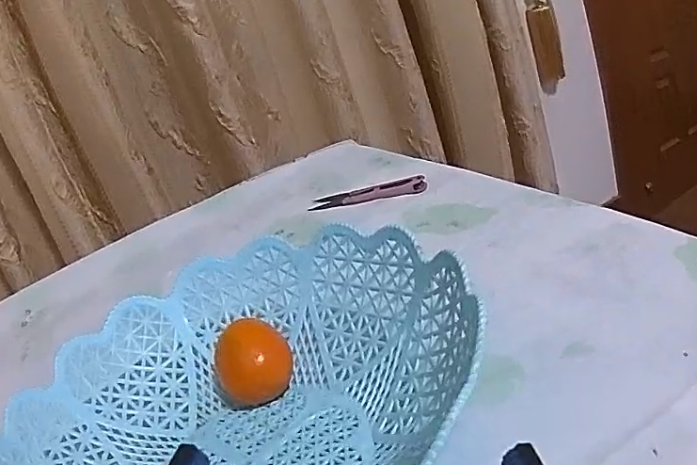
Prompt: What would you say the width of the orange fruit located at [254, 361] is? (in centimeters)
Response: 3.7 cm

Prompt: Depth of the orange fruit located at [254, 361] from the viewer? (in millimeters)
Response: 254 mm

